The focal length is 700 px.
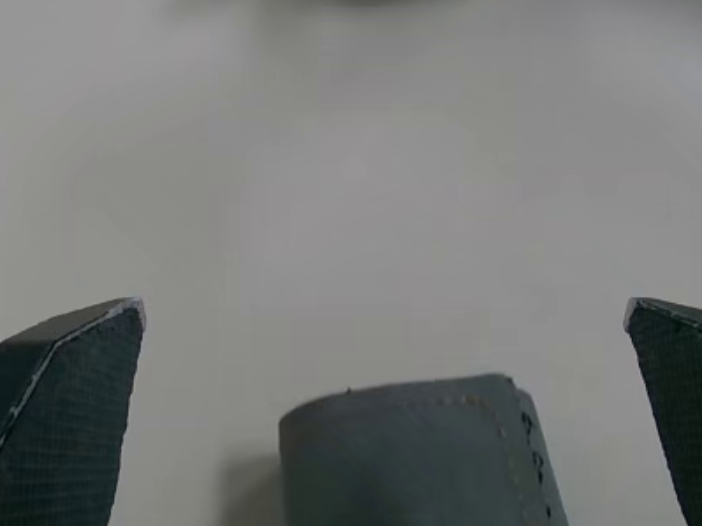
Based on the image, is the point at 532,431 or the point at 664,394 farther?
the point at 532,431

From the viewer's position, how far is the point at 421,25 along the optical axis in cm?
27.1

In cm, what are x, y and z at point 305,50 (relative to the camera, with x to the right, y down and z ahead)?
(-1.7, -8.0, 25.8)

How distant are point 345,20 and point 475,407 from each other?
176 millimetres

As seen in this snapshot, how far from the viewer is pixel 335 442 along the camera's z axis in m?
0.146

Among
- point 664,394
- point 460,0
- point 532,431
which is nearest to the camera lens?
point 664,394

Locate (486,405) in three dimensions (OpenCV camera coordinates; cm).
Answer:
(2.9, 3.0, 14.9)

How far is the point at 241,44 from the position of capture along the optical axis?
0.258 meters

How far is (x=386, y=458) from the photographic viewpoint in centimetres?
14.2

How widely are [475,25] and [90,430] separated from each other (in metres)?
0.238

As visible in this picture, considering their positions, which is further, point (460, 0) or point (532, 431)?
point (460, 0)

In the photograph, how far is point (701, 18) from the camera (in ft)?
0.956

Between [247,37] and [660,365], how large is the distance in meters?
0.209

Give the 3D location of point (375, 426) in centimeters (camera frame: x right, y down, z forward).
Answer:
(0.5, 3.4, 14.6)

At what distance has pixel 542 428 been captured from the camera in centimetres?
15.9

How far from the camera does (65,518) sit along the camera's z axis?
0.071 m

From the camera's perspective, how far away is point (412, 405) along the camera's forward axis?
14.9 centimetres

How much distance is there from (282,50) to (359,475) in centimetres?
17.1

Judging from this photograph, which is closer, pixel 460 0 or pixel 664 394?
pixel 664 394

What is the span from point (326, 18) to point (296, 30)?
0.014 metres

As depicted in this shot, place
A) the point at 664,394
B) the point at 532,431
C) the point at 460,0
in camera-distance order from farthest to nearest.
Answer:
the point at 460,0 > the point at 532,431 > the point at 664,394

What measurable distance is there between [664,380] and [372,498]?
66mm

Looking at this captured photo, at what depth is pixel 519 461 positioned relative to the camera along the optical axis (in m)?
0.144
